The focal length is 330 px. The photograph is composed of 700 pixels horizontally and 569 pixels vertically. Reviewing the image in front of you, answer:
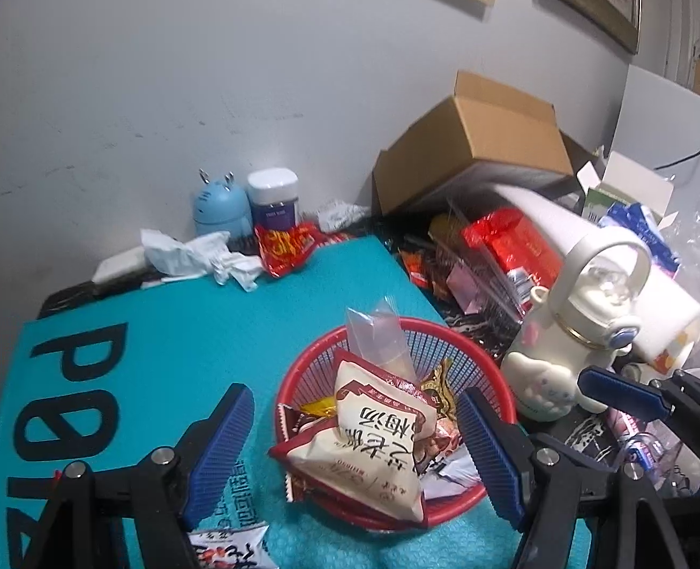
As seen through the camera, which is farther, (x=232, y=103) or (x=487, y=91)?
(x=232, y=103)

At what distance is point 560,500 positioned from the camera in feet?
0.169

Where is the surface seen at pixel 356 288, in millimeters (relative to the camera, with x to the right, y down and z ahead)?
(8, 5, 408)

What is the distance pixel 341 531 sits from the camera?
19.7cm

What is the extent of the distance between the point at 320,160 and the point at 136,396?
41.7 cm

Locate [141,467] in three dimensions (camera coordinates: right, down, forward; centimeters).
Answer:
(-5.5, 4.6, 6.3)

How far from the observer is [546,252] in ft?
1.170

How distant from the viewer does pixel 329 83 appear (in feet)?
1.382

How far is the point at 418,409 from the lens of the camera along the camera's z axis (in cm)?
17.8

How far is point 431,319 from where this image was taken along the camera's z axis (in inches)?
14.53

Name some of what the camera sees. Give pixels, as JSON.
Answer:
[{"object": "round red mesh basket", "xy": [488, 369]}]

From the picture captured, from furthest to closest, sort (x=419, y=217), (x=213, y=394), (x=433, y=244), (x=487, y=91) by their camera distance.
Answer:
1. (x=419, y=217)
2. (x=433, y=244)
3. (x=487, y=91)
4. (x=213, y=394)

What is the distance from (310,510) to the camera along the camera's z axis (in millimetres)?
210

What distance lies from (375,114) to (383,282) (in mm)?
278

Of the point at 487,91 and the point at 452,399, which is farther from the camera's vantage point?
the point at 487,91

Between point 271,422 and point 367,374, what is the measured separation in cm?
13.1

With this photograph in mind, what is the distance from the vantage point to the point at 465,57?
45.4 cm

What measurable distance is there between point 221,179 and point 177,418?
0.313 meters
